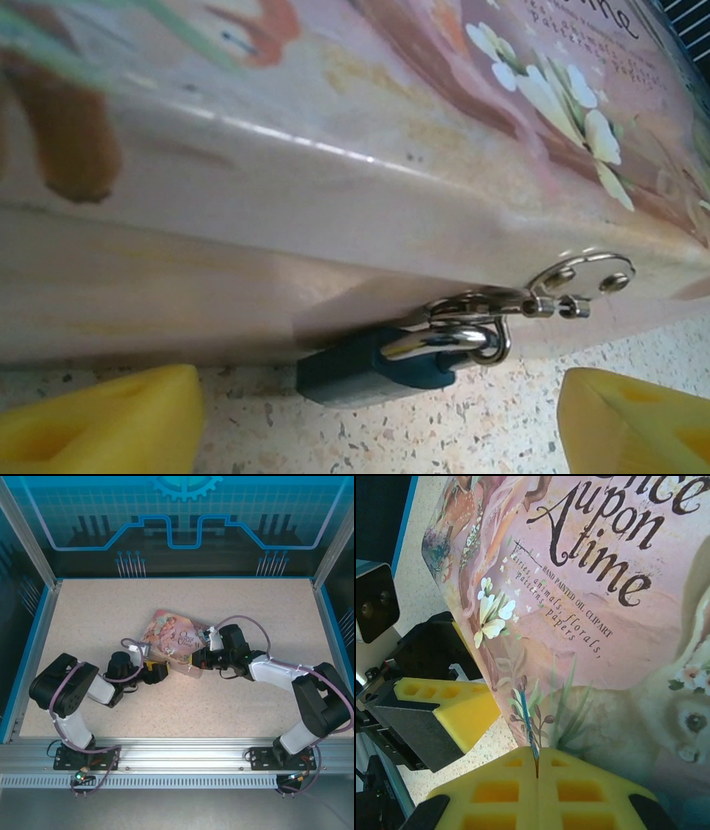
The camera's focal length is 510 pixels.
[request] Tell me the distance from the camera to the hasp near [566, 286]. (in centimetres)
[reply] 7.9 cm.
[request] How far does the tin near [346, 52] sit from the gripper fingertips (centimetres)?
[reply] 6.6 cm.
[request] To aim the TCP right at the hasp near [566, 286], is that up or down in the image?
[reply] Up.
